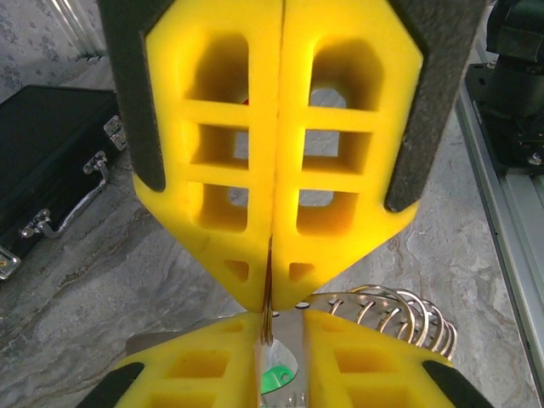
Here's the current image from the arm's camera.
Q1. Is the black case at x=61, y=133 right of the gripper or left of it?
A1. left

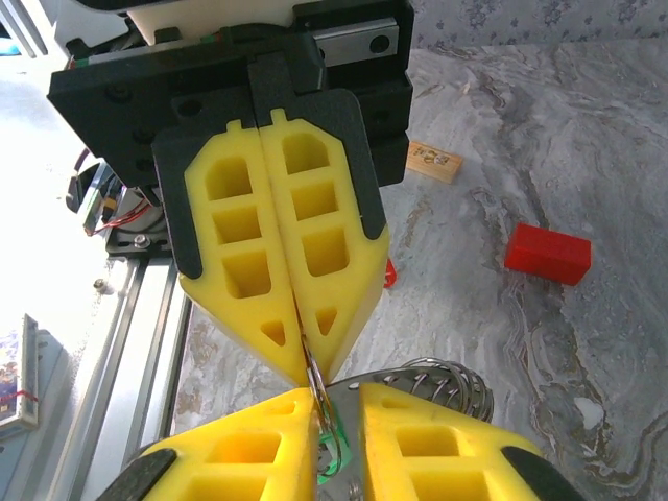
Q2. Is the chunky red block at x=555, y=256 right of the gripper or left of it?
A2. right

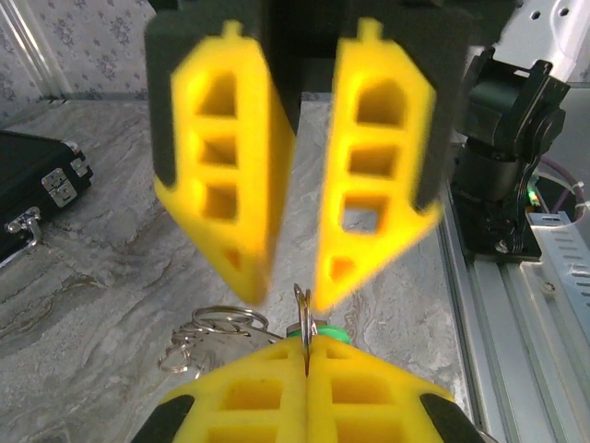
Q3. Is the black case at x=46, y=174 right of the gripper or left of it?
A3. left

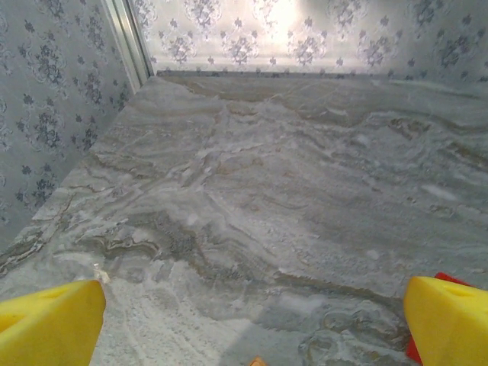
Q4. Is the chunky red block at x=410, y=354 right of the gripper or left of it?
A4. right

